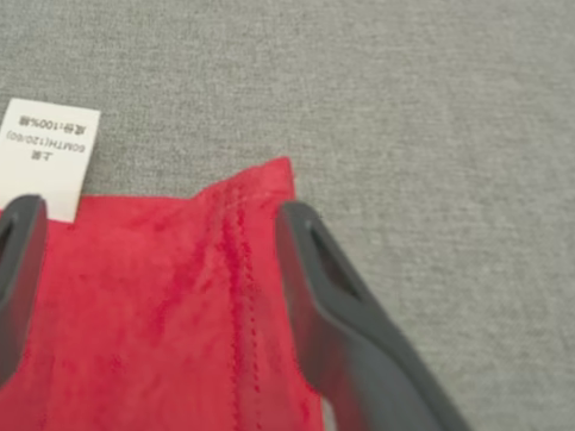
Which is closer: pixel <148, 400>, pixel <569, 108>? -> pixel <148, 400>
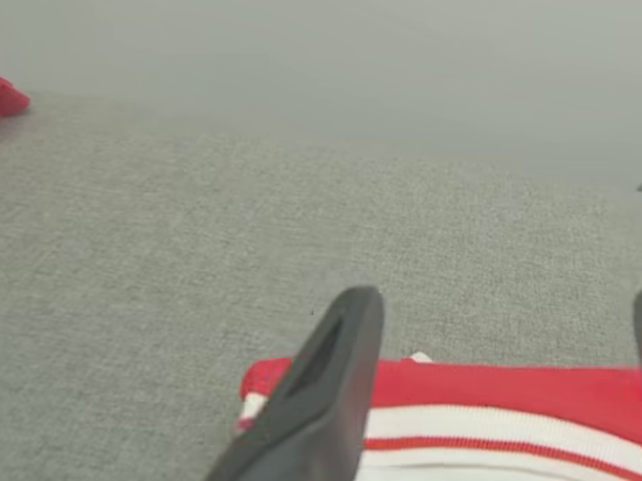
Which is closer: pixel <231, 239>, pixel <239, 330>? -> pixel <239, 330>
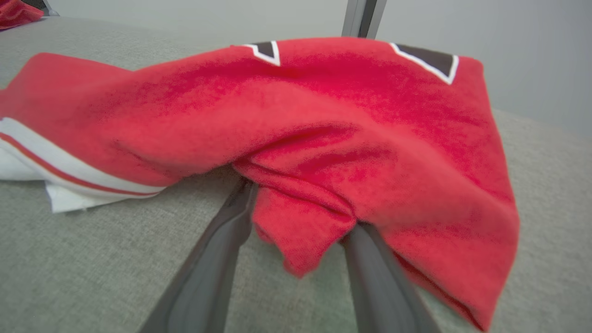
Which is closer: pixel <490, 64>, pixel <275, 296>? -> pixel <275, 296>
